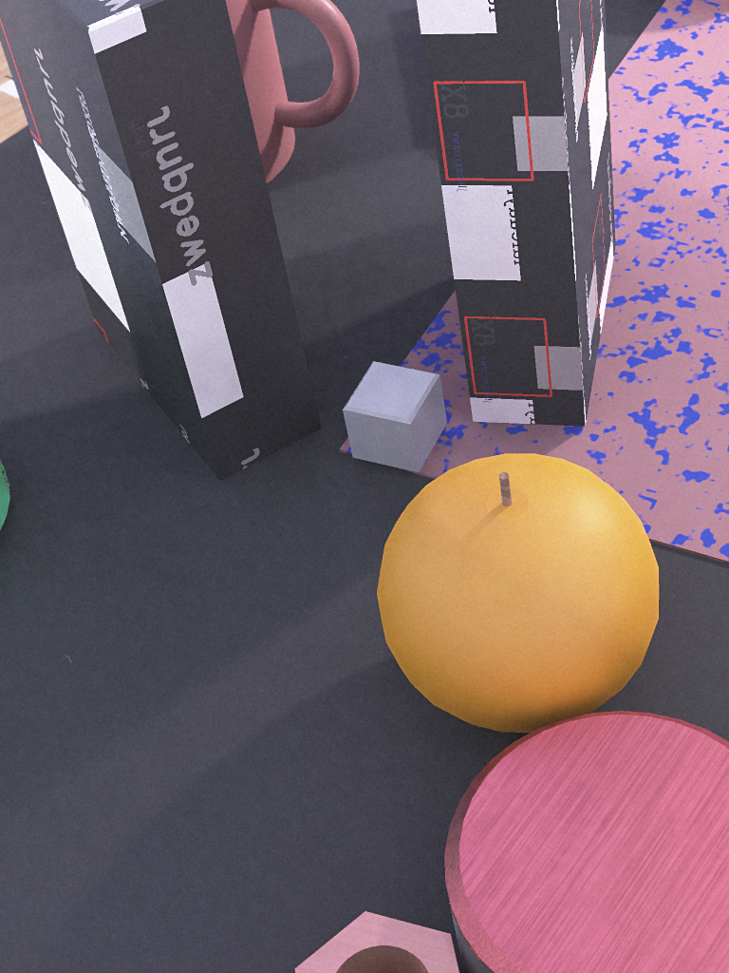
Can you tell how far the block seen at (395, 416) is from the camera?
Answer:
52.6 cm
Point (570, 470) is how far from the camera?
Answer:
44.4 cm
How far off is point (1, 593) from whoever took this picture?
Answer:
53.2 cm
How far away does point (68, 310) sit from the point where this was shot?
Answer:
62.8 cm
